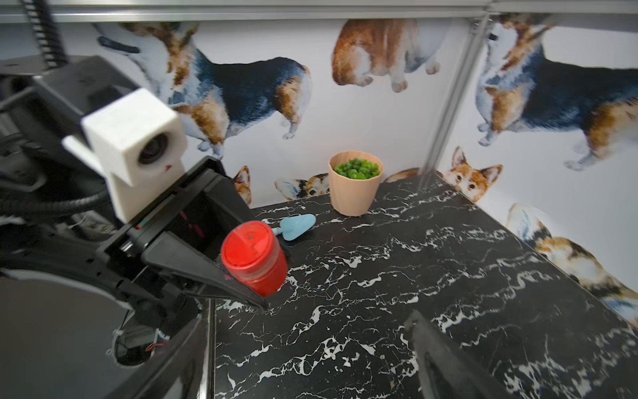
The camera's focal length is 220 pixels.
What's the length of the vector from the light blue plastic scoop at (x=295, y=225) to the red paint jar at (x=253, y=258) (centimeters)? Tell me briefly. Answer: Just about 42.3 centimeters.
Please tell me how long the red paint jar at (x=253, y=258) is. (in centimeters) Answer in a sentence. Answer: I'd guess 4.5 centimeters.
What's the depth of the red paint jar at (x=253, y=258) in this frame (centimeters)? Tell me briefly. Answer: 12.4 centimeters from the camera.
